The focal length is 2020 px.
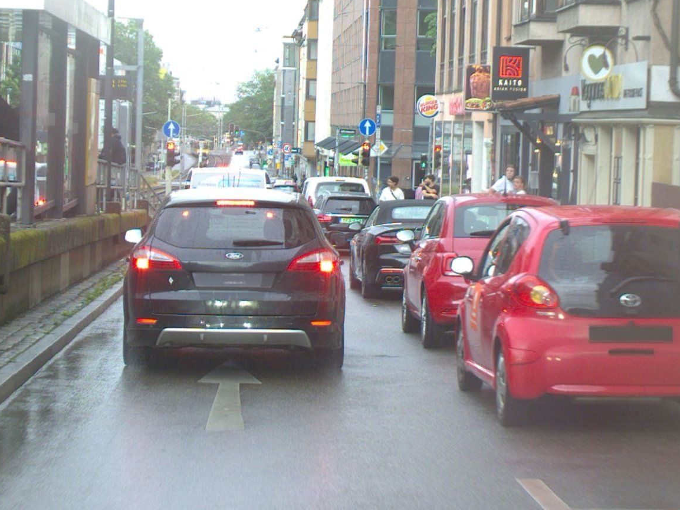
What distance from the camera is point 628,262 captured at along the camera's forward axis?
1294cm

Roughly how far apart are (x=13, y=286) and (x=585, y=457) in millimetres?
7118

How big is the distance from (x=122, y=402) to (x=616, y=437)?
3630mm

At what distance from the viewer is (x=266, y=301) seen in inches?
603

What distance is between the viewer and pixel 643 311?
507 inches

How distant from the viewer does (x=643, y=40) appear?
29009mm

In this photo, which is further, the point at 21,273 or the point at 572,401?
the point at 21,273

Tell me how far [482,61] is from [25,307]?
1247 inches

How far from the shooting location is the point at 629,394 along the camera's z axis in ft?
42.0

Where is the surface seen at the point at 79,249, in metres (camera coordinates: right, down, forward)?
(-3.09, -0.07, 23.91)

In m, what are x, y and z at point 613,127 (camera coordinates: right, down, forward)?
(4.14, -1.92, 30.66)

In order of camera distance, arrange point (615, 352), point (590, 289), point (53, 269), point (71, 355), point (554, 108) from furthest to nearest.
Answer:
point (554, 108)
point (53, 269)
point (71, 355)
point (590, 289)
point (615, 352)

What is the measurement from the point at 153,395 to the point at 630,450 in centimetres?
408

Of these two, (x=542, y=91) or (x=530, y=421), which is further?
(x=542, y=91)

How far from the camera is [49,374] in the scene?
1586cm

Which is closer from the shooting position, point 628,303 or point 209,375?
point 628,303

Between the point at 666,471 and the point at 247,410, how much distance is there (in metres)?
4.12

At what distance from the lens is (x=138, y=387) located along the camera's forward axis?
15286 mm

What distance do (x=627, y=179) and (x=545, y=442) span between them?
18.2 meters

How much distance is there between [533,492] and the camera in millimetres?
10568

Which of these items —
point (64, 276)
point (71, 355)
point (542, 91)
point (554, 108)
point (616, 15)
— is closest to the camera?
point (71, 355)

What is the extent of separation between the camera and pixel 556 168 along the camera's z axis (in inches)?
1460

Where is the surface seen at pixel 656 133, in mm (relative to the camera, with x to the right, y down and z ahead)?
(4453, -1700, 28553)
